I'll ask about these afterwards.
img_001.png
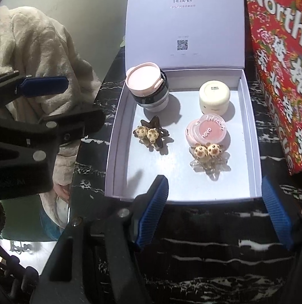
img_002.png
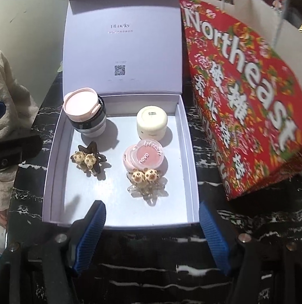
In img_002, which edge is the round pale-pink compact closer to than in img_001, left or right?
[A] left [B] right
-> A
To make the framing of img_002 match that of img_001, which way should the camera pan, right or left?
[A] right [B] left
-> B
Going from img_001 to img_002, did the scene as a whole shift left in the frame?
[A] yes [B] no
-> A
